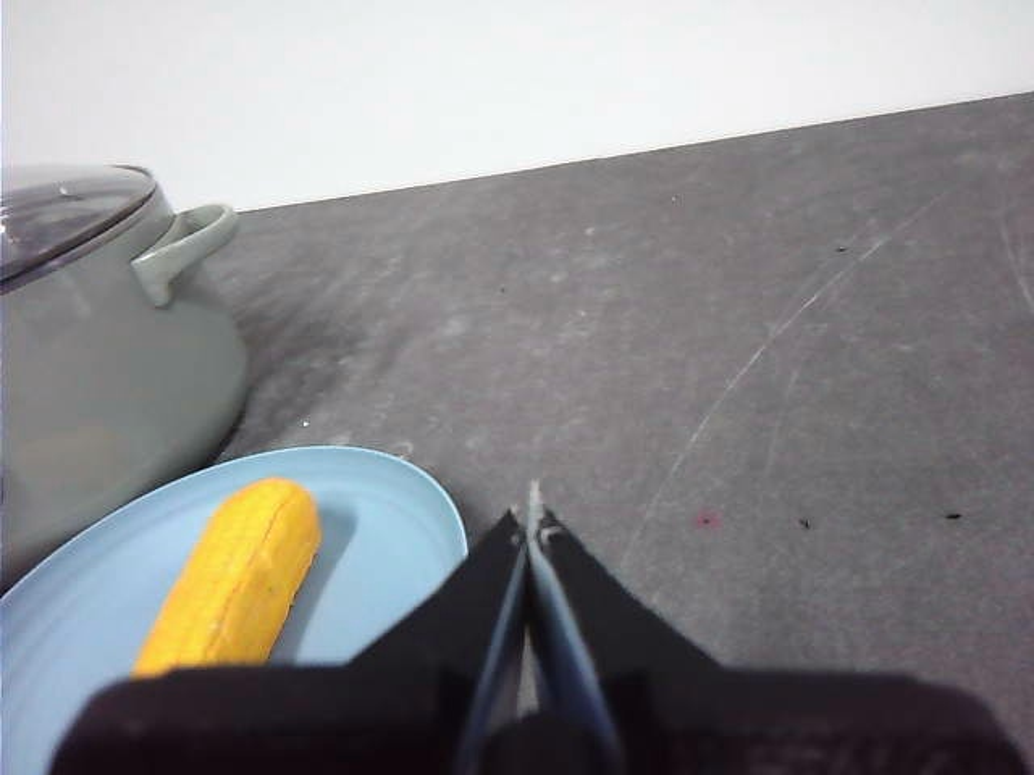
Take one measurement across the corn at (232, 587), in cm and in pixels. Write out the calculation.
Physical size ≈ 4.1 cm
Opposite edges: (187, 565), (286, 615)
Apparent size = √((286 - 187)² + (615 - 565)²) = 111 px
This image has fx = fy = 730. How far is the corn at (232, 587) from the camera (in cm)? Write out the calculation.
Depth = focal length × physical size / apparent size = 730 × 4.1 / 111 = 27.0 cm
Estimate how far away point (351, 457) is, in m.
0.340
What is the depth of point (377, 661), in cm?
7.7
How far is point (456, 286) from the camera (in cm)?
54.2
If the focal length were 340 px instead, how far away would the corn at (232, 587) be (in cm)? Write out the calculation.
Depth = focal length × physical size / apparent size = 340 × 4.1 / 111 = 12.6 cm
